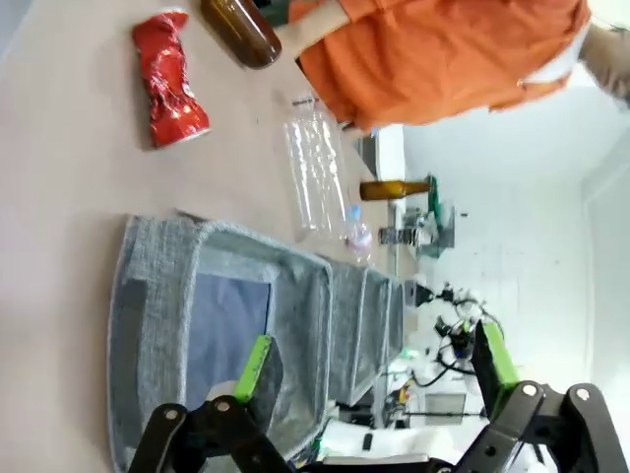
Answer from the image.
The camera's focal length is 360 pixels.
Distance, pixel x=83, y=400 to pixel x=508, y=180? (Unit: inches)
151.1 inches
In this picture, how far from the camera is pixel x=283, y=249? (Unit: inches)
I'd say 13.5 inches.
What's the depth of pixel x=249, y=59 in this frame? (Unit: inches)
It's roughly 15.6 inches from the lens.
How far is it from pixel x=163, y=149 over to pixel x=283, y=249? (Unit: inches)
About 5.8 inches, straight-line.
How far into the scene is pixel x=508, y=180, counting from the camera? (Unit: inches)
129.3 inches.
